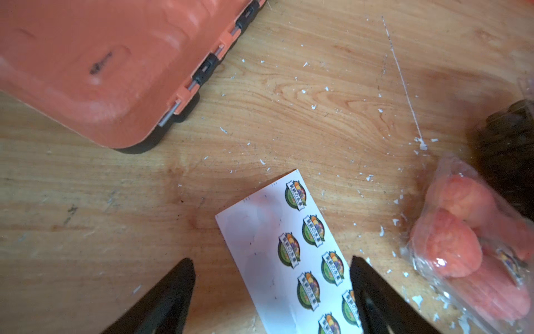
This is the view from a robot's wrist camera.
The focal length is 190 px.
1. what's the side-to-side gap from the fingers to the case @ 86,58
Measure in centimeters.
8.5cm left to line up with the case @ 86,58.
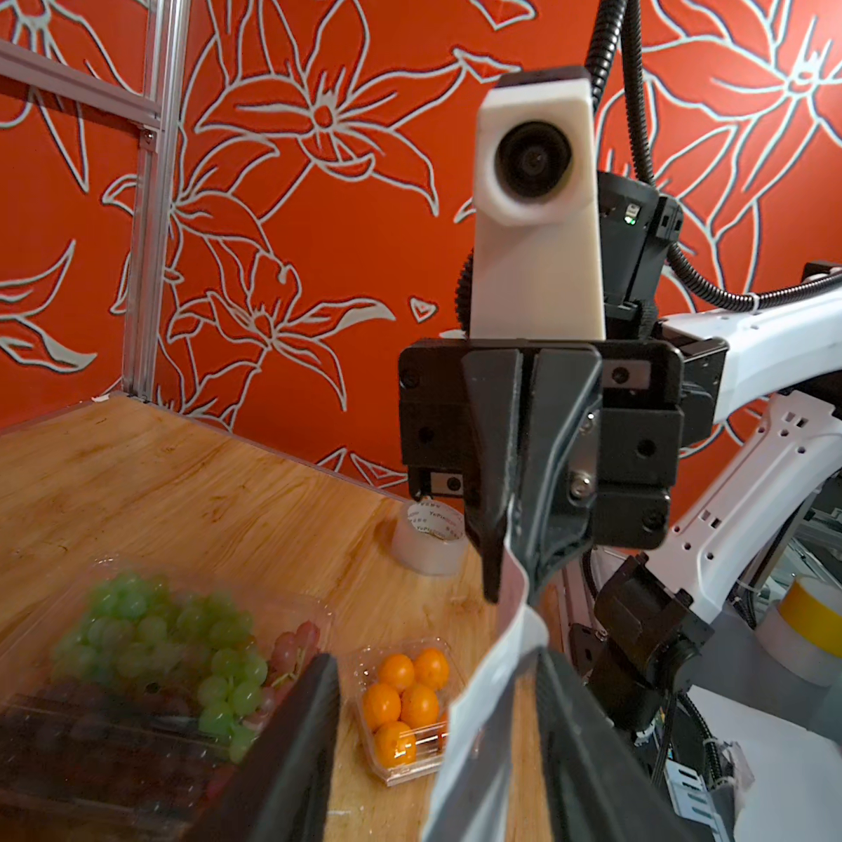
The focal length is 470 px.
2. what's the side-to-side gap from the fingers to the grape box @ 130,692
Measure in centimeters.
18.4cm left to line up with the grape box @ 130,692.
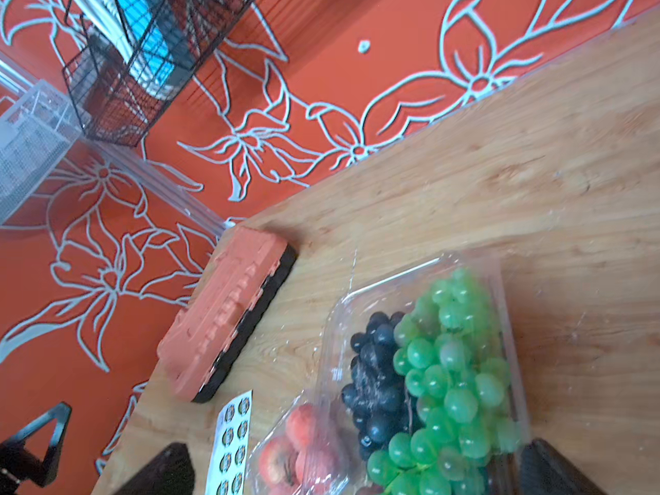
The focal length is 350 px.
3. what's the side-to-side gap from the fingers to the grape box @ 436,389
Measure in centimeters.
4.7cm right to line up with the grape box @ 436,389.
